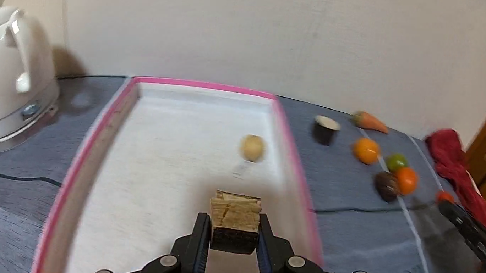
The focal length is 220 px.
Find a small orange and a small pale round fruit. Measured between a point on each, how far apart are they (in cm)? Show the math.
Small orange: at (366, 149), depth ≈ 25.5 cm
Small pale round fruit: at (251, 144), depth ≈ 21.2 cm
Gap across the image ≈ 16.3 cm
Depth gap = 25.5 - 21.2 = 4.3 cm
Total distance = √(gap across the image² + depth gap²) = √(16.3² + 4.3²) = 16.9 cm
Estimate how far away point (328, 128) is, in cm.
25.9
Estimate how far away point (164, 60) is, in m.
0.289
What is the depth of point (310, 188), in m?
0.216
